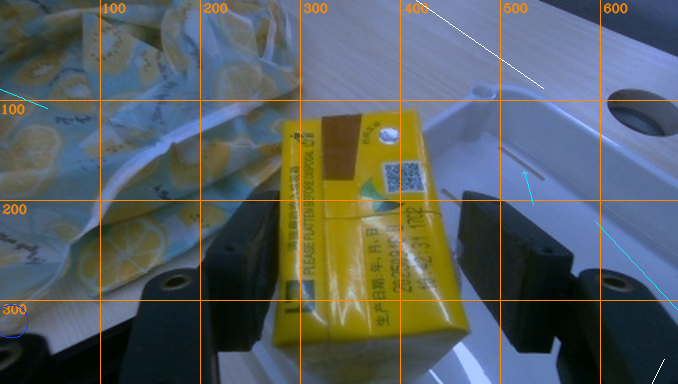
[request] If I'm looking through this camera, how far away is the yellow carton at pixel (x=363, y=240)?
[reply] About 8.1 cm
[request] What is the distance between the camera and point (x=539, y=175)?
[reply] About 22.2 cm
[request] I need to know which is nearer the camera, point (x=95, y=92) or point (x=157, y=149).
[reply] Point (x=157, y=149)
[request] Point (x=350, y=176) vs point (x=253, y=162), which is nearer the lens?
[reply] Point (x=350, y=176)
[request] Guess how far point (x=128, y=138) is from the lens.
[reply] About 18.4 cm
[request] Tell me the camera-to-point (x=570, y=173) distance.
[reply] About 21.2 cm
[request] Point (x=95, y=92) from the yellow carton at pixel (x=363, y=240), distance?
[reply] About 24.3 cm
